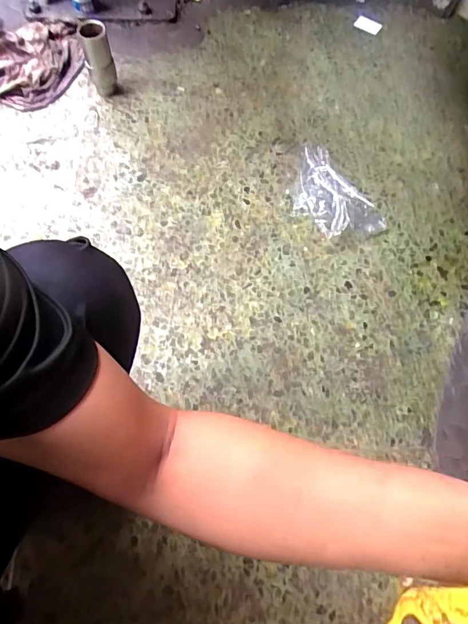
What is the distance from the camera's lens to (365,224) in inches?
35.37

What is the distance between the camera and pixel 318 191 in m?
0.914

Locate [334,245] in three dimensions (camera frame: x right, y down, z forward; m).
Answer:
(0.197, -0.130, 0.885)

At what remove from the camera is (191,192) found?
93.5 centimetres

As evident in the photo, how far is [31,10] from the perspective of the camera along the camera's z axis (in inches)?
42.46

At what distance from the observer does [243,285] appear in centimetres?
86.1

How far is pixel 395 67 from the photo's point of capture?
3.528ft

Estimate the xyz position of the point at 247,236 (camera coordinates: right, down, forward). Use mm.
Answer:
(26, -147, 888)

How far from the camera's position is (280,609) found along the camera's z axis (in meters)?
0.664

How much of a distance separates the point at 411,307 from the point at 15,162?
0.851 m

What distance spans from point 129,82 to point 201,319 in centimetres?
58.1

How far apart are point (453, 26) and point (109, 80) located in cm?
82.1

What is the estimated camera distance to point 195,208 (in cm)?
92.3

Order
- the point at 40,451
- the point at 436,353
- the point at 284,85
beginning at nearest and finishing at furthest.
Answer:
the point at 40,451, the point at 436,353, the point at 284,85

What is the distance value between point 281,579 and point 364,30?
3.953 ft

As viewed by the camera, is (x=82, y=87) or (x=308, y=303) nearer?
(x=308, y=303)

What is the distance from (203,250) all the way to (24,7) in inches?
30.37

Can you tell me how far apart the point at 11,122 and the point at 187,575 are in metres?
0.948

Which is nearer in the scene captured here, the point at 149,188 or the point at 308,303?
the point at 308,303

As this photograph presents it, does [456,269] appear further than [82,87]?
No

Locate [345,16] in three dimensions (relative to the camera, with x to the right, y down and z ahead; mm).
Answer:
(273, -720, 1107)

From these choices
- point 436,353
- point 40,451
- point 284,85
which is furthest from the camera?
point 284,85

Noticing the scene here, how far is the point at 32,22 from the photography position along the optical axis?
105.7 centimetres
